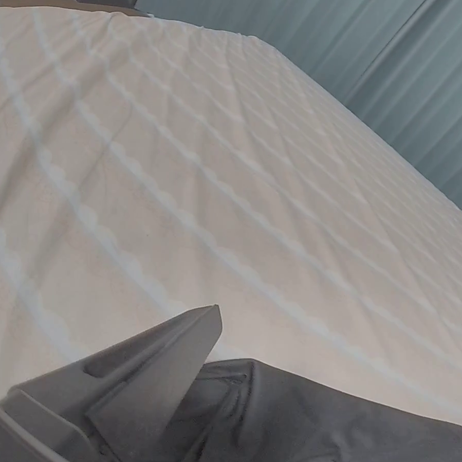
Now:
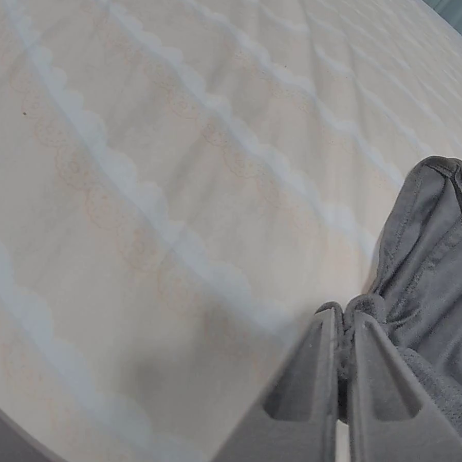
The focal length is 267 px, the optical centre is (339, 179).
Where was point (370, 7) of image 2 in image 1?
[201, 114]
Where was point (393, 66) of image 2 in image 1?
[154, 232]
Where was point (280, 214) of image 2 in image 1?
out of view
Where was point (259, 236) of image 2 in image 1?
out of view
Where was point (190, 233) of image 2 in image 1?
out of view
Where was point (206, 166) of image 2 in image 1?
out of view
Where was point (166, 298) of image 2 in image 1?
out of view
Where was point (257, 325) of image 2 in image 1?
out of view
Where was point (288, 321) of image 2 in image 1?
out of view
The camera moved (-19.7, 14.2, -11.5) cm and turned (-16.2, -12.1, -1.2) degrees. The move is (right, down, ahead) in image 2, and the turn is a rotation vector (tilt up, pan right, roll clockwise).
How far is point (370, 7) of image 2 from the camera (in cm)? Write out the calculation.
Same point in image 1: (201, 114)
Lens distortion: too large to triangulate
Depth: about 49.2 cm
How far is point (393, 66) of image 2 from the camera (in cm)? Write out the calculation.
Same point in image 1: (154, 232)
Lens distortion: too large to triangulate
Depth: about 36.0 cm
